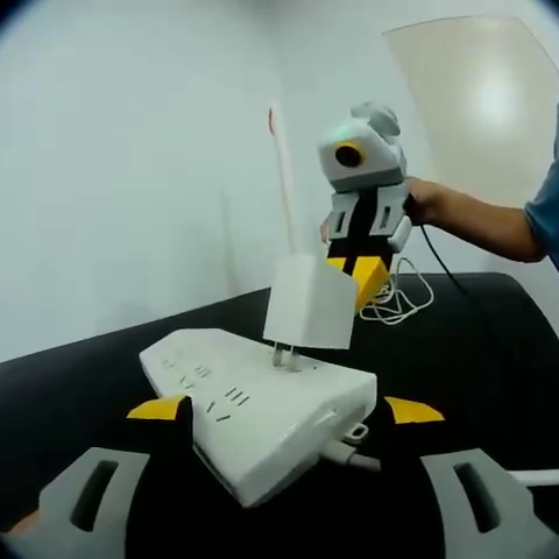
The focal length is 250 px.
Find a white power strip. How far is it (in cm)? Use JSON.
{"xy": [264, 419], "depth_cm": 9.8}
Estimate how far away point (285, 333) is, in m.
0.135
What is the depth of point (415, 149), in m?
0.574
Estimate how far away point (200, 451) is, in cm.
9.3
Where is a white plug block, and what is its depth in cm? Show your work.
Position in the image: (311, 297)
Edges: (305, 346), (320, 259)
Size in the image = √((320 - 305)² + (346 - 259)²) = 88 px
Actual size ≈ 4.9 cm
Depth = focal length × actual size / size in the image = 250 × 4.9 / 88 = 13.9 cm
